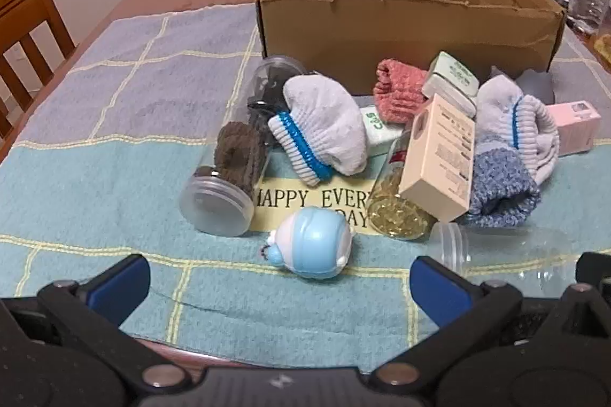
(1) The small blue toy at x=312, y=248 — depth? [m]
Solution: 0.230 m
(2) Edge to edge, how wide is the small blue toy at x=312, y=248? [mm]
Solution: 48 mm
